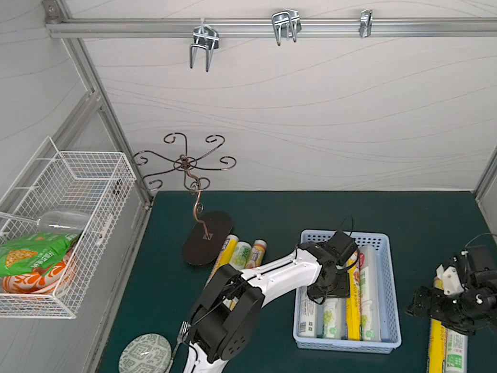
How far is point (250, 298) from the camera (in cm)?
53.2
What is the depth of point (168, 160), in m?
0.874
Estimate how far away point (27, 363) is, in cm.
70.4
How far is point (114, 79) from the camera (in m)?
0.939
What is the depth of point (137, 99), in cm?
98.1
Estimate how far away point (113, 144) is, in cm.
105.6
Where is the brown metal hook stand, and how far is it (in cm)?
(202, 246), 107.6 cm
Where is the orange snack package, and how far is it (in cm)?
(37, 280), 63.3 cm
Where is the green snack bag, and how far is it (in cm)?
(35, 252), 55.5 cm
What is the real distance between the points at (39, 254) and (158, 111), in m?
0.590
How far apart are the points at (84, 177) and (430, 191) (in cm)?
104.3
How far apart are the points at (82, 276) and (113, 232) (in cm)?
12.7
